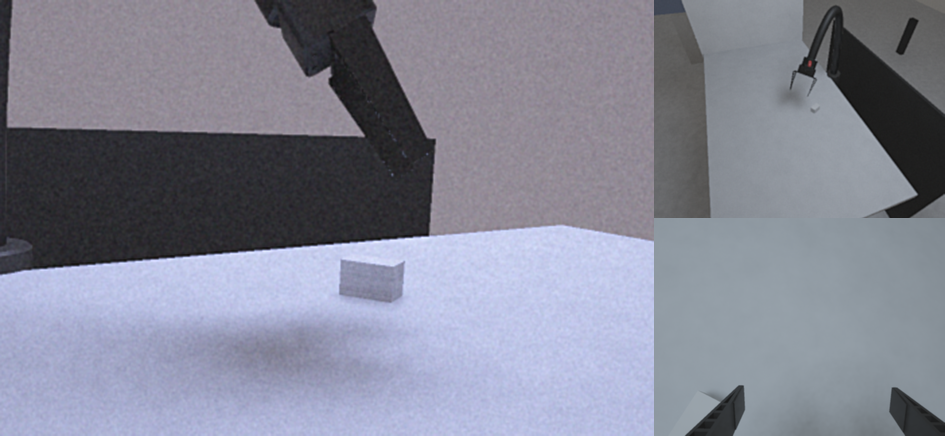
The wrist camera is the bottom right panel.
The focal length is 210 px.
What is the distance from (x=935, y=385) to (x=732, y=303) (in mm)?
293

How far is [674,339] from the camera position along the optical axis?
9.81 inches

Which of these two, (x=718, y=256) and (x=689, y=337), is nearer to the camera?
(x=689, y=337)

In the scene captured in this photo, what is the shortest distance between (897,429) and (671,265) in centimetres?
35.4

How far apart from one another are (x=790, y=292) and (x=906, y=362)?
0.19 m

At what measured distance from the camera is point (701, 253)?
0.30 metres

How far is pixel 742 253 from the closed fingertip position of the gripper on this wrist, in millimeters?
247

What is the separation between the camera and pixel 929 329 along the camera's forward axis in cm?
32.1

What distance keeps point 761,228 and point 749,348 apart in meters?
0.19

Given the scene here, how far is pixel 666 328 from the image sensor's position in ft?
0.83

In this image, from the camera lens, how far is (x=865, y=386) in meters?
0.27

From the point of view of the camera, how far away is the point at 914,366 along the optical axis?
0.965 ft

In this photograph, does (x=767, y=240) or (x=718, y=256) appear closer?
(x=718, y=256)

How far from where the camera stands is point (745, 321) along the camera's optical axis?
0.27m

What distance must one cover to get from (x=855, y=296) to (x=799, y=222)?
6.05 inches

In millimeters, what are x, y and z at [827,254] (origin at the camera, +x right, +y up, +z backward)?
(44, 114, -337)

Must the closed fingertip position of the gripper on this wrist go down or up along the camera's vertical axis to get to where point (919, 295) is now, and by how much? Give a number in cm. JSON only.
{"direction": "up", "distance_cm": 9.7}

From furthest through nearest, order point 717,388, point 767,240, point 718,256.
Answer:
point 767,240 > point 718,256 > point 717,388

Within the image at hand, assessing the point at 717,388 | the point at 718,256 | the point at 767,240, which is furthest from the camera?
the point at 767,240

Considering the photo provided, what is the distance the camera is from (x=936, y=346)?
0.31 meters

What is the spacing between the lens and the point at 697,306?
0.880 feet

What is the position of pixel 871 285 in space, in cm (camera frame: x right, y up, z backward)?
(11.2, 6.4, -33.1)

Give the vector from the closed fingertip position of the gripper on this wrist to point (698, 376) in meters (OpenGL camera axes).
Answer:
(-0.124, -0.010, -0.102)

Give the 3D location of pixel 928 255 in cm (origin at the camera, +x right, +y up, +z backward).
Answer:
(22.9, 12.6, -37.8)

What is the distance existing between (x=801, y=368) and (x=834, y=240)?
21.8 cm
